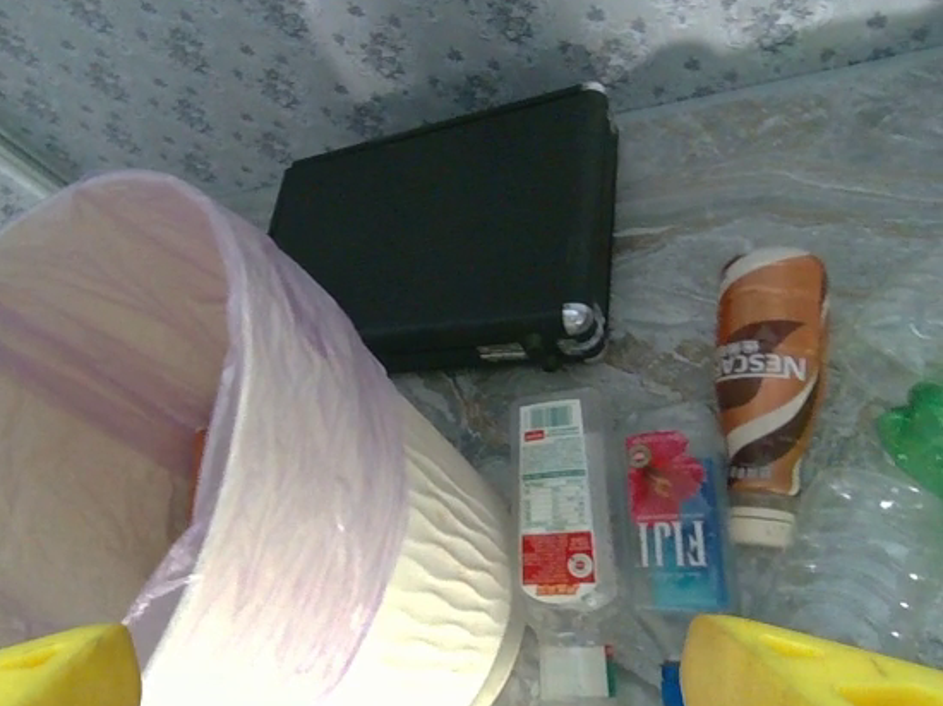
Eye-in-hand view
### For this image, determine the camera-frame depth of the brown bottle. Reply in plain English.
37.1 centimetres or so.

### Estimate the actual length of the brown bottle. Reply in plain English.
I'd put the brown bottle at 16.6 centimetres.

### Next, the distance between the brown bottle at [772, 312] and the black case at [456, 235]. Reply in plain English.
Close to 21.8 centimetres.

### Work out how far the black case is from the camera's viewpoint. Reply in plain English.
The camera is 49.1 centimetres from the black case.

